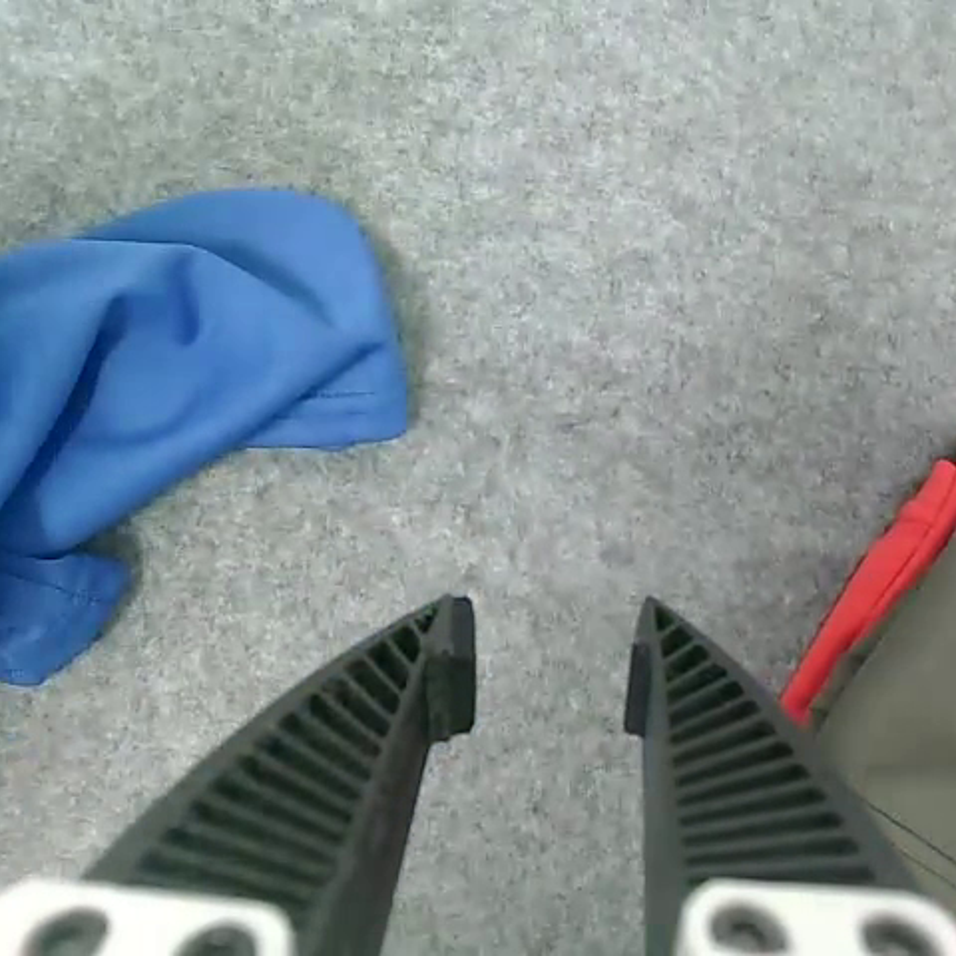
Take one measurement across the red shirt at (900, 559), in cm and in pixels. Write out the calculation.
Actual size ~ 2.0 cm
Endpoints: (876, 541), (921, 575)
Apparent size = sqrt((921 - 876)**2 + (575 - 541)**2) = 56 px
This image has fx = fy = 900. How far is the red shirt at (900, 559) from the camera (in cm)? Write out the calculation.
Depth = focal length * actual size / apparent size = 900 * 2.0 / 56 = 32.1 cm
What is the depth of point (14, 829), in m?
0.28
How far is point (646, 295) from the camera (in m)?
0.33
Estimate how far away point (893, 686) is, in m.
0.29
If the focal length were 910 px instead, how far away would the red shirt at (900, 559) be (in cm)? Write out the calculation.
Depth = focal length * actual size / apparent size = 910 * 2.0 / 56 = 32.5 cm
